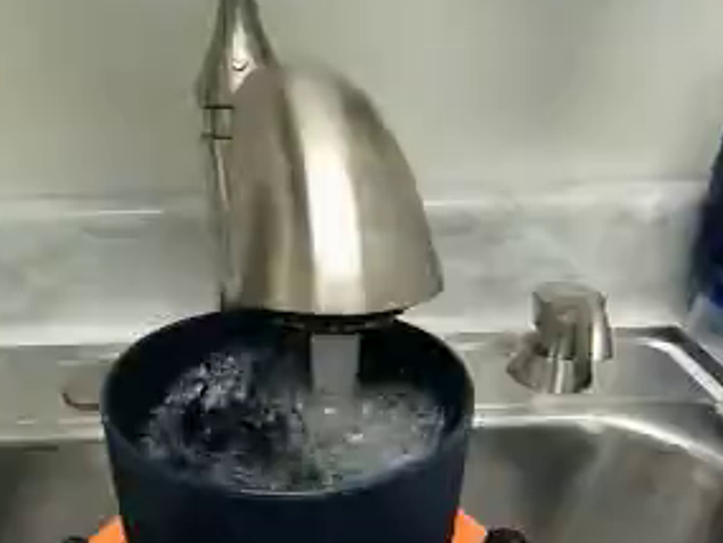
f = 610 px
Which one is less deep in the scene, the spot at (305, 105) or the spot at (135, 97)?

the spot at (305, 105)

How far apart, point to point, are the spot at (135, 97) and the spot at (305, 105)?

298 millimetres

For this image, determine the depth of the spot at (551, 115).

464 millimetres

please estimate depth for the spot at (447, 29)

431 millimetres

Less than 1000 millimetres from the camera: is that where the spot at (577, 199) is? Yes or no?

yes

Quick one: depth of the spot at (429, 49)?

435 millimetres

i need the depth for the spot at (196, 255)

437 millimetres

